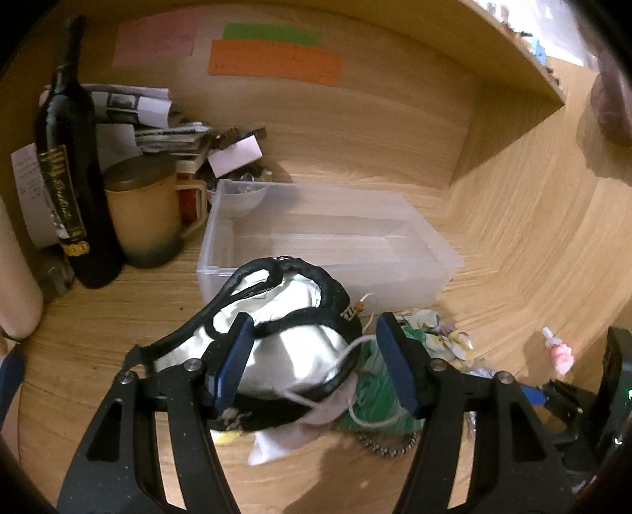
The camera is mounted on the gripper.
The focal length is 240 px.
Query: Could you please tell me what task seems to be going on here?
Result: The gripper seems to be about to pick up the silver and black item, perhaps to tidy it into the box.
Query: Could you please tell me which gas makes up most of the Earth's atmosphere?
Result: Nitrogen
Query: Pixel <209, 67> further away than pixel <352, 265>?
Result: Yes.
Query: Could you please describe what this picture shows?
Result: A black two-fingered gripper reaches towards a pile of small items, including a shiny silver item with black trim, on a wooden surface with a clear plastic box, a mug, a dark bottle and papers behind it.
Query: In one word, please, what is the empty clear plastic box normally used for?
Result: Storage
